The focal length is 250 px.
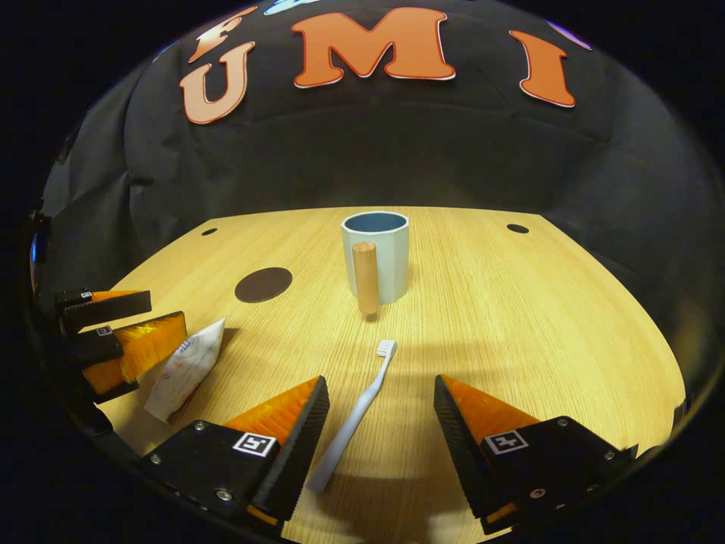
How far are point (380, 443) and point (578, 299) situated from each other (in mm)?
323

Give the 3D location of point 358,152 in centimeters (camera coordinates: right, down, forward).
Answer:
(-1.5, -34.6, 54.9)

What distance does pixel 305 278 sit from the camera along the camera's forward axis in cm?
35.4

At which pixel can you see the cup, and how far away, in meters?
(384, 257), 0.256 meters

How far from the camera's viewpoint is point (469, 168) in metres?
0.517

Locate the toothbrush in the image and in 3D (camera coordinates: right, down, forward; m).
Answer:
[353,415], at (-0.009, 0.126, 0.157)

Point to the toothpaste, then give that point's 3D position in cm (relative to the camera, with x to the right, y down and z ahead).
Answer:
(185, 369), at (-17.4, 10.3, 16.9)

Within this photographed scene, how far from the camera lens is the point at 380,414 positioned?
16.2 centimetres

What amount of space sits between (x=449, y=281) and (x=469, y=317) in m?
0.079

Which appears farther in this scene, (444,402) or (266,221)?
(266,221)

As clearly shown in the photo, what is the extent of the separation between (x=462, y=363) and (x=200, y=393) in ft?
0.876

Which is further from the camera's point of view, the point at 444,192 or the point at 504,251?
the point at 444,192

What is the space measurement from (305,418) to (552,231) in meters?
0.616

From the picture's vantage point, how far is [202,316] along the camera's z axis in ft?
0.967

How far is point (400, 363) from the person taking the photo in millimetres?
207

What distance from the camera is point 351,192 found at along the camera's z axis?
63.7cm

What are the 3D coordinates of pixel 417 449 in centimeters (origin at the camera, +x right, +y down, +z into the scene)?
(3.8, 14.8, 12.8)

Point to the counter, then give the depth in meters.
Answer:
(534, 317), 0.227 meters

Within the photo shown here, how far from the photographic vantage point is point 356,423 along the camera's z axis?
15.2 centimetres

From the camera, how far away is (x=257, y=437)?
0.212 ft

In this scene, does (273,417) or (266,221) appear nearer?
(273,417)
